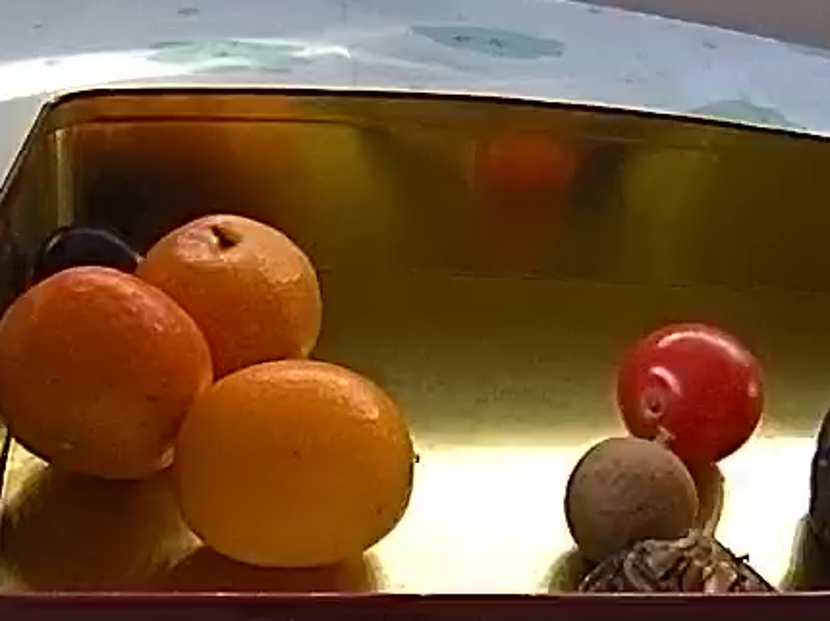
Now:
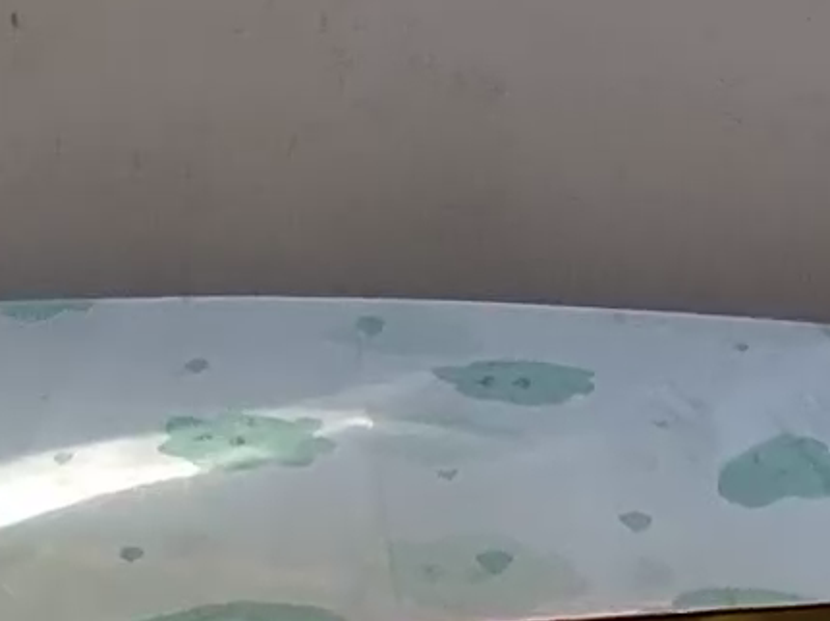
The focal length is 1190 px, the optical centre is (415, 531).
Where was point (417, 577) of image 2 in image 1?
hidden
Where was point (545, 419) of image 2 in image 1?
[515, 66]
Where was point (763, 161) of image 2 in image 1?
out of view
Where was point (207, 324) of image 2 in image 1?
out of view
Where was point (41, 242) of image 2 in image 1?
out of view
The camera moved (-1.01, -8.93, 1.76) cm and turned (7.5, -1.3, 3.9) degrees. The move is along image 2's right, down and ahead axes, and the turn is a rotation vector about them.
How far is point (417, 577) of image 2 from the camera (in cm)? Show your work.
In image 1: hidden, so can't triangulate
Depth by eye ≈ 36.9 cm
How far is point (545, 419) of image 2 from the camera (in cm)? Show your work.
In image 1: (515, 66)
Lens distortion: too large to triangulate
Depth by eye ≈ 46.9 cm
